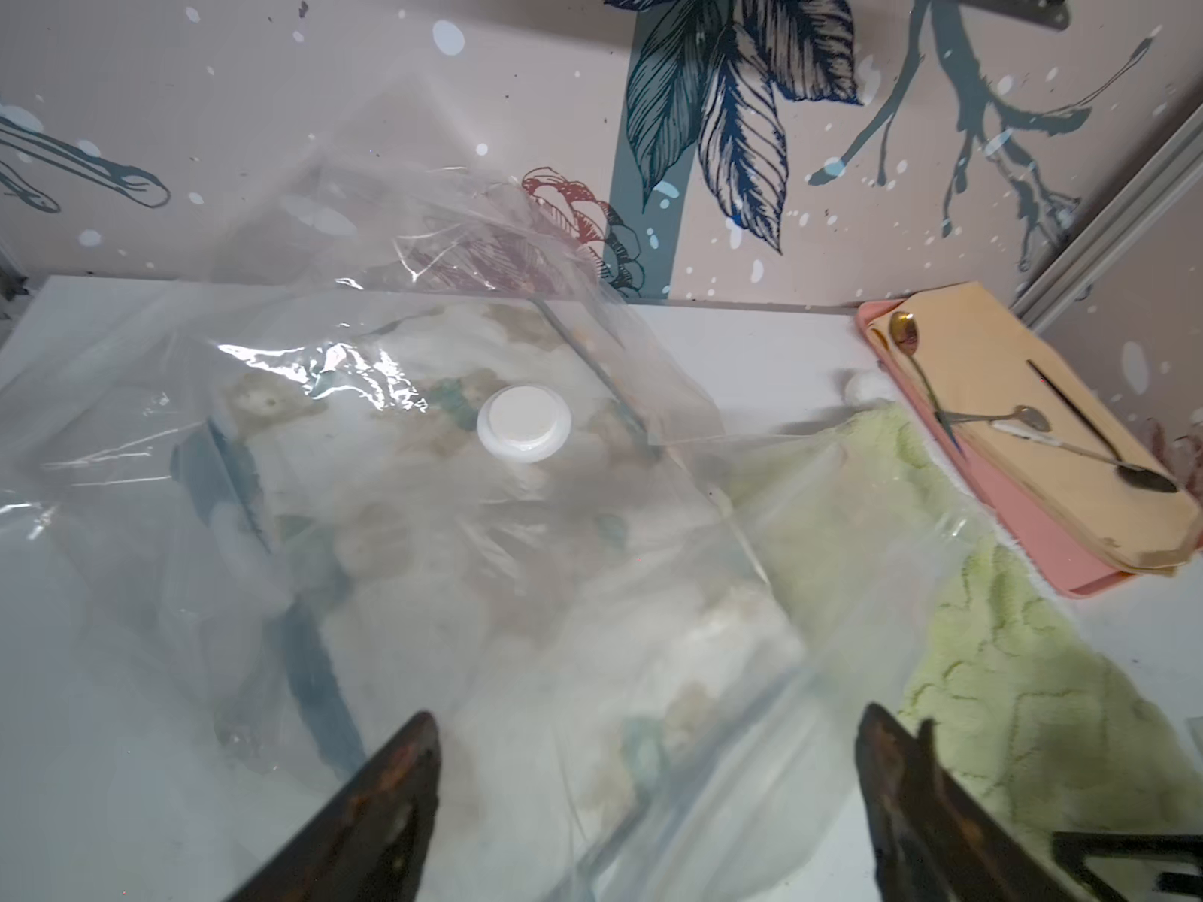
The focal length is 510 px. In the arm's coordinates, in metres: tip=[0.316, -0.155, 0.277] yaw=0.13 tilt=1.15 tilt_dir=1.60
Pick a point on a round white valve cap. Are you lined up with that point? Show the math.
Round white valve cap: at (524, 424)
Where the gripper would land, going straight down: (560, 805)
Error right in the picture ~ -0.043 m
Error up in the picture ~ 0.188 m
Picture right, in the arm's axes = (cos(yaw), sin(yaw)) = (cos(0.13), sin(0.13)) = (0.992, 0.130)
Picture up, in the arm's axes = (-sin(yaw), cos(yaw)) = (-0.130, 0.992)
Move = error right * picture right + error up * picture up = -0.043 * (0.992, 0.130) + 0.188 * (-0.130, 0.992) = (-0.067, 0.181) m
Goal = tip + move = (0.316, -0.155) + (-0.067, 0.181) = (0.249, 0.026) m
Distance to move = sqrt((-0.067)**2 + 0.181**2) = 0.193 m
Lined up (within 0.02 m)? 0.193 >= 0.02, so no
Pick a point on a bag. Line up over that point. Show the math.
Bag: at (471, 564)
Where the gripper would land, going straight down: (560, 805)
Error right in the picture ~ -0.057 m
Error up in the picture ~ 0.096 m
Picture right, in the arm's axes = (cos(yaw), sin(yaw)) = (cos(0.13), sin(0.13)) = (0.992, 0.130)
Picture up, in the arm's axes = (-sin(yaw), cos(yaw)) = (-0.130, 0.992)
Move = error right * picture right + error up * picture up = -0.057 * (0.992, 0.130) + 0.096 * (-0.130, 0.992) = (-0.069, 0.088) m
Goal = tip + move = (0.316, -0.155) + (-0.069, 0.088) = (0.247, -0.067) m
Distance to move = sqrt((-0.069)**2 + 0.088**2) = 0.112 m
Lined up to begin with (within 0.02 m)? 0.112 >= 0.02, so no
